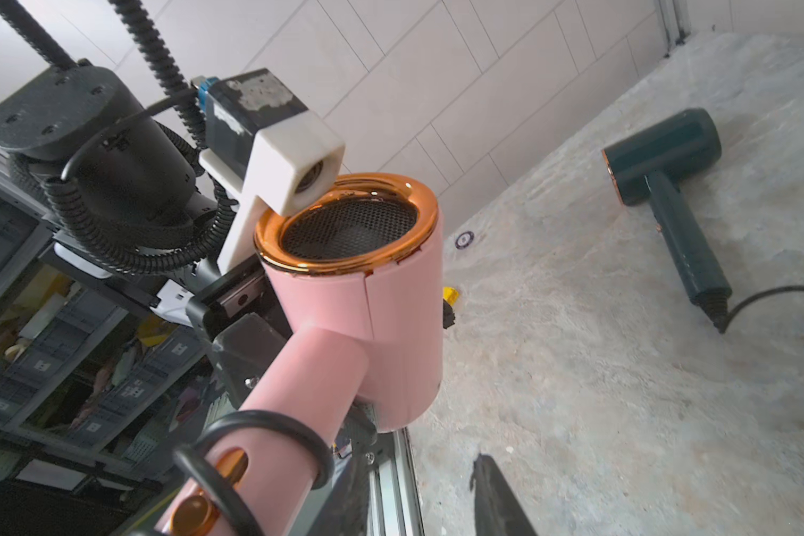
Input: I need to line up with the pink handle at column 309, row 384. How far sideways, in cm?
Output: left 4.2 centimeters
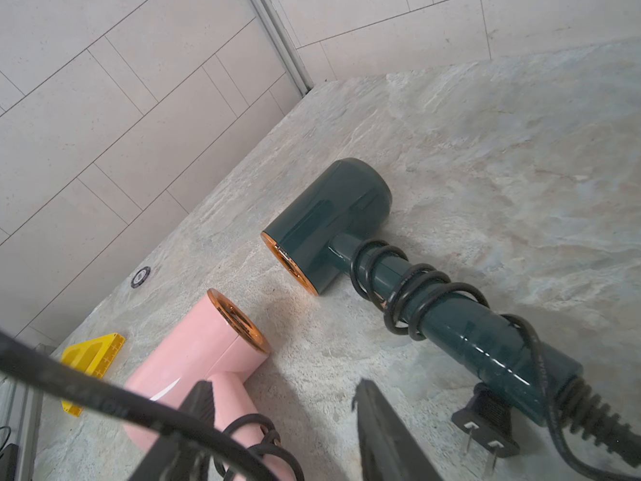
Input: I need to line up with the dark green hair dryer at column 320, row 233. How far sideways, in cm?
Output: right 3.1 centimeters
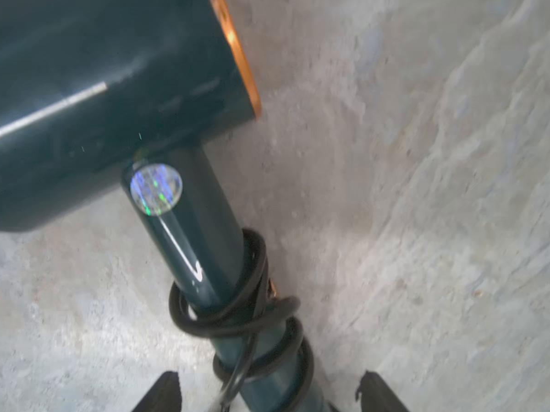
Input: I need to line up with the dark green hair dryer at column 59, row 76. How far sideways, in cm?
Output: left 6.0 centimeters
